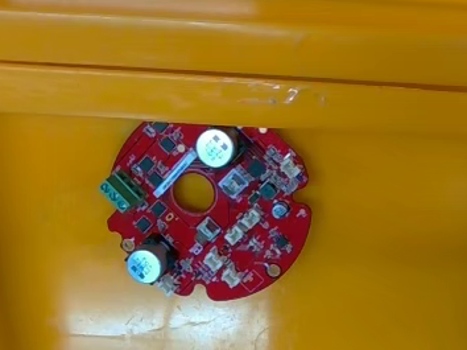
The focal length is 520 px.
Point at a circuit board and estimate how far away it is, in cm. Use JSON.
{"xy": [252, 227], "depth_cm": 23.2}
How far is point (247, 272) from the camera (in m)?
0.24
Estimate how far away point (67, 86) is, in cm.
15.5
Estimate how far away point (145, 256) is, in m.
0.23
